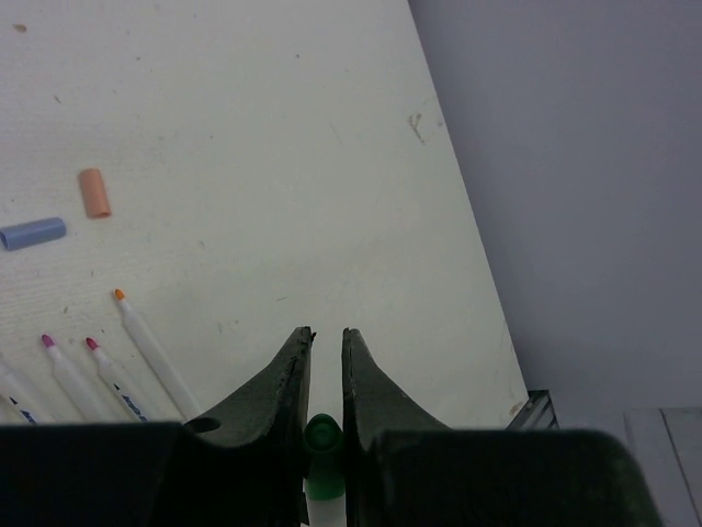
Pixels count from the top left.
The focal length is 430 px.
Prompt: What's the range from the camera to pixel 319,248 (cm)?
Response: Approximately 41.5 cm.

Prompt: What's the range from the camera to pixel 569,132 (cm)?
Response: Approximately 60.4 cm.

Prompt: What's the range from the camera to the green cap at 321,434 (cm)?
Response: Approximately 11.7 cm.

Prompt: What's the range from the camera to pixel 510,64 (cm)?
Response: Approximately 63.6 cm.

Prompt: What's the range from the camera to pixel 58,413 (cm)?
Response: Approximately 24.0 cm.

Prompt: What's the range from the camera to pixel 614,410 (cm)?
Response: Approximately 63.7 cm.

